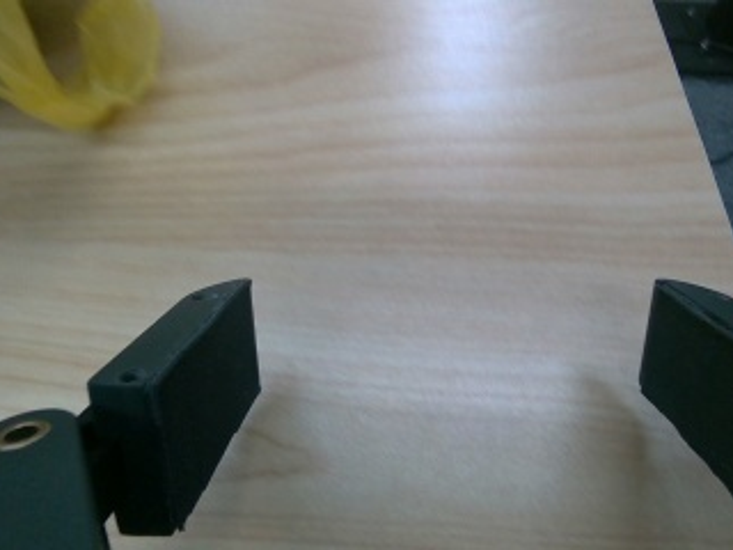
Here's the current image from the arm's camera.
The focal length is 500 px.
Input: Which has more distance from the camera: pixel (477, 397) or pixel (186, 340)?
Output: Pixel (477, 397)
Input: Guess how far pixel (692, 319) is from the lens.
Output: 2.9 inches
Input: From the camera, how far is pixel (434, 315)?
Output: 4.6 inches
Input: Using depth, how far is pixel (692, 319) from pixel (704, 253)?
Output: 2.4 inches
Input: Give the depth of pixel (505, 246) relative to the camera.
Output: 5.0 inches
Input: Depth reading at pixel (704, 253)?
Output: 4.8 inches
